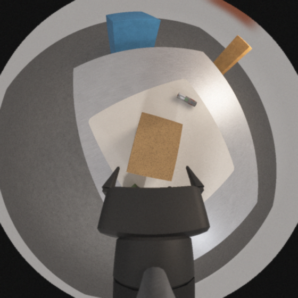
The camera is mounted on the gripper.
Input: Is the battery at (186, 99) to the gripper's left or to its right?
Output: right
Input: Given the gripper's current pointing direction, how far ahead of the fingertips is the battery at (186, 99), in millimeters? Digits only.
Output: 230
